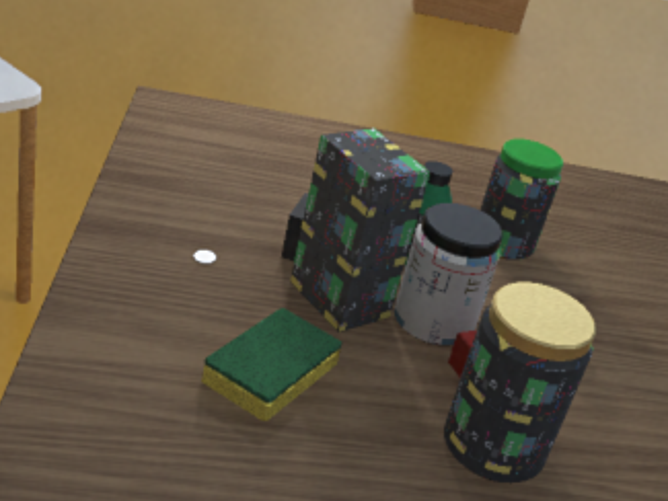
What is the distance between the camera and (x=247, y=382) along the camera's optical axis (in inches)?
28.84

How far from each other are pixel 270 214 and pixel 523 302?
1.279 feet

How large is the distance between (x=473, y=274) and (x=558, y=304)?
129 mm

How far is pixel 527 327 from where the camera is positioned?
662 mm

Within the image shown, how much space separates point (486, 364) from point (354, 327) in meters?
0.202

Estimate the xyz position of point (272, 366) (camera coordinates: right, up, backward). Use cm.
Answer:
(-5.0, -9.5, -75.4)

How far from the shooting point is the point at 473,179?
117.7 cm

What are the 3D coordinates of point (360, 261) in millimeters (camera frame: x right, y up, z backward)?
(24, -10, -811)

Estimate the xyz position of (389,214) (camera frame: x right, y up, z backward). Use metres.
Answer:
(0.049, 0.031, -0.798)

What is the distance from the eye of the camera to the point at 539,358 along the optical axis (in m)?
0.658

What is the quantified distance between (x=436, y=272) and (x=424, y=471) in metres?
0.183

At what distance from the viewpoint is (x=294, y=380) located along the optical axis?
0.746 meters

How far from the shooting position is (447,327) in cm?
84.4

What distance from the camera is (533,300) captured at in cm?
69.4

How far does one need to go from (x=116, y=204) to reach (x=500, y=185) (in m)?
0.406

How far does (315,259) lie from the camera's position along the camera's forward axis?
33.84 inches

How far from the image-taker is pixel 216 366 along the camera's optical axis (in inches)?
29.24
